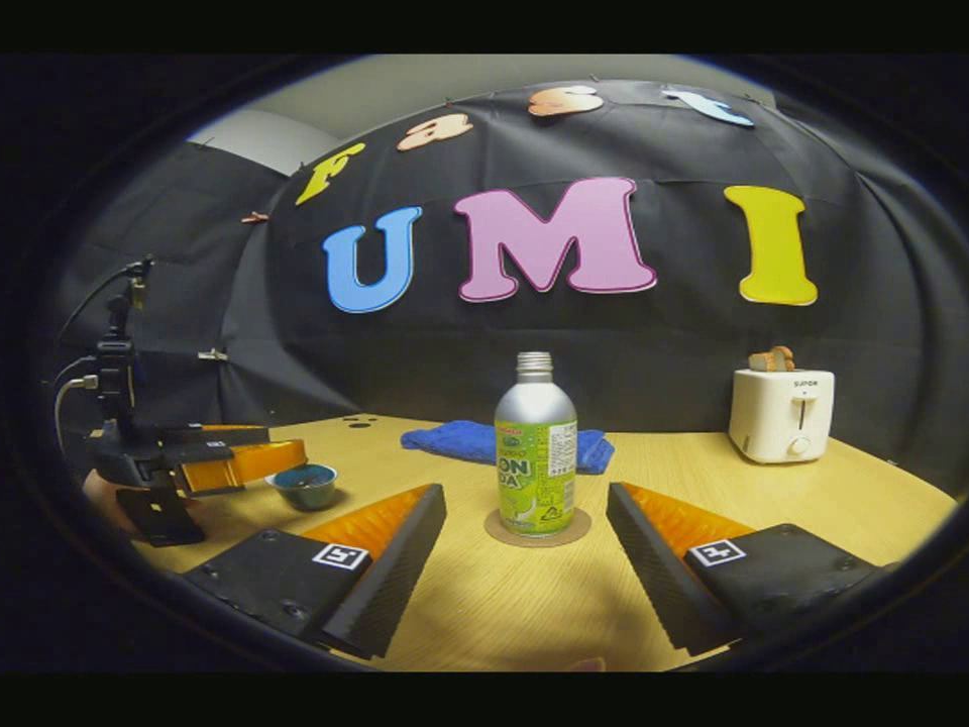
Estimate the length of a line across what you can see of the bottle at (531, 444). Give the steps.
Actual span ≈ 6.1 cm
Edge pixels: (496, 444), (577, 444)
Span in the image = 577 - 496 = 81 px
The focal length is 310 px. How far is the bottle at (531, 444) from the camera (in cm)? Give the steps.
Depth = focal length · actual span / span in the image = 310 · 6.1 / 81 = 23.3 cm
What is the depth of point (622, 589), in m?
0.154
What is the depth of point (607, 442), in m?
0.474
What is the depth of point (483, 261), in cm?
51.4
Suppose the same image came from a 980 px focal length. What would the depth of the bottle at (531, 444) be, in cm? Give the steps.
Depth = focal length · actual span / span in the image = 980 · 6.1 / 81 = 73.8 cm
